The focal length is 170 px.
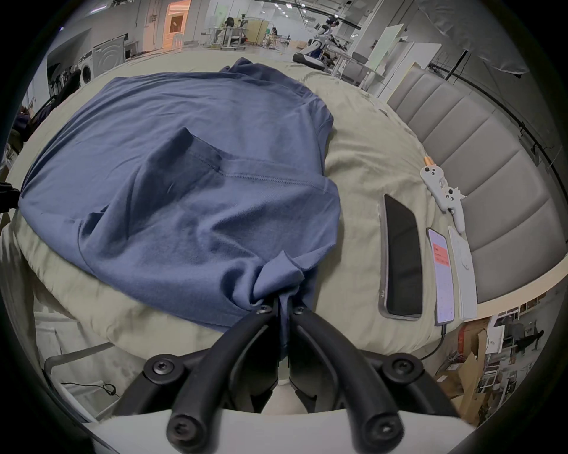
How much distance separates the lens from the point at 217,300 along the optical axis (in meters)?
0.10

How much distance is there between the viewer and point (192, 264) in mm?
106

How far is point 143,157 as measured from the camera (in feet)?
0.41

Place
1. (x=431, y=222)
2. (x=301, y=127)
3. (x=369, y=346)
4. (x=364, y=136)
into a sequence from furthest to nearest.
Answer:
(x=364, y=136) → (x=431, y=222) → (x=301, y=127) → (x=369, y=346)

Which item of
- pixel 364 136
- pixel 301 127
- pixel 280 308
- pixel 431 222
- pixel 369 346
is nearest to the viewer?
pixel 280 308

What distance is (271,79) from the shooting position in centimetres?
28.7

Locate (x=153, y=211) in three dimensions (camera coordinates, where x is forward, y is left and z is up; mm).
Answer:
(113, 109, 13)

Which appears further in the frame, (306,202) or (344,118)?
(344,118)

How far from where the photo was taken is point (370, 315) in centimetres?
13.4

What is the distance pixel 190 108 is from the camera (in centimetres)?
18.8

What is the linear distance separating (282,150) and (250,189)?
0.256ft

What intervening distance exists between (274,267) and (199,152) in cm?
12.5

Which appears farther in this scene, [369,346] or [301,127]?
[301,127]

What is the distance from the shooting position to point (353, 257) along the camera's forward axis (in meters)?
0.16

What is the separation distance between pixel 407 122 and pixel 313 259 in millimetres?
891

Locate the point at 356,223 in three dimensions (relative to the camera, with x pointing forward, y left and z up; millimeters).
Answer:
(177, -81, 5)

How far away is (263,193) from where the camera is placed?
13.3cm

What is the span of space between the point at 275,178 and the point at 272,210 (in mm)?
31

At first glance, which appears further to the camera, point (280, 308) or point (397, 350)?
point (397, 350)

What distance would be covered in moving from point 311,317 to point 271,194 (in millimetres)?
95

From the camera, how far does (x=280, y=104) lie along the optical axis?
251 millimetres

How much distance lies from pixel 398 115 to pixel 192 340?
1.07 metres

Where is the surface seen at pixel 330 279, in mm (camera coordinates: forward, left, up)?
(140, -40, -46)
